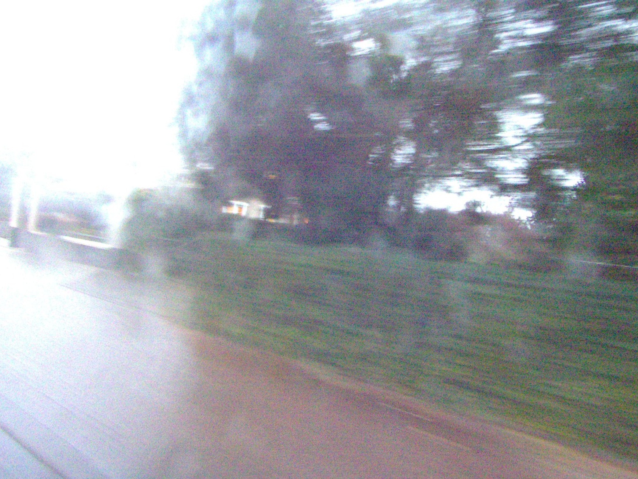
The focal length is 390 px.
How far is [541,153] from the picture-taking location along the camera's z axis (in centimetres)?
279

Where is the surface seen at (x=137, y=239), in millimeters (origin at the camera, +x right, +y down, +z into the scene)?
(-4769, 15, 10519)

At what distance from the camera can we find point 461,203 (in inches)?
249

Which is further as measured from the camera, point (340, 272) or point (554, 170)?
point (340, 272)

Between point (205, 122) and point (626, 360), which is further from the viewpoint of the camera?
point (205, 122)

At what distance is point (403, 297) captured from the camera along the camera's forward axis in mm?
3772

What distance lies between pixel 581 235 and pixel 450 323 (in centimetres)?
615

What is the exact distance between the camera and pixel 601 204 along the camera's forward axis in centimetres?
295

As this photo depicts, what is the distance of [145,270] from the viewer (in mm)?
10389

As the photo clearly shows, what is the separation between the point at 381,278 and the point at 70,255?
36.1ft

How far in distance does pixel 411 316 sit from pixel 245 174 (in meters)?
6.28

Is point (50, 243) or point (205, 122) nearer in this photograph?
point (205, 122)

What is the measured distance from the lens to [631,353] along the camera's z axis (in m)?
2.90

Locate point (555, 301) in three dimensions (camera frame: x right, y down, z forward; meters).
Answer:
(1.94, 0.49, 3.15)

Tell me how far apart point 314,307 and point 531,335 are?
215cm

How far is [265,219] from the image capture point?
10.6 meters

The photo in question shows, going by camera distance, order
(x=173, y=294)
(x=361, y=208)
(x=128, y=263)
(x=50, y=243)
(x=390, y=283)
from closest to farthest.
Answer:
(x=390, y=283)
(x=361, y=208)
(x=173, y=294)
(x=128, y=263)
(x=50, y=243)

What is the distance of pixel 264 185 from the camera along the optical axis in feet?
32.8

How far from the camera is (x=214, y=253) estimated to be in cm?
520

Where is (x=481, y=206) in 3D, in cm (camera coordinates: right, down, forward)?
(497, -97, 1186)

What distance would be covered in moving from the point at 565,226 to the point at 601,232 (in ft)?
3.11

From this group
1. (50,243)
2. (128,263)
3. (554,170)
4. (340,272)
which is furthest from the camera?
(50,243)

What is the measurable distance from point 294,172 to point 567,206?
822 centimetres
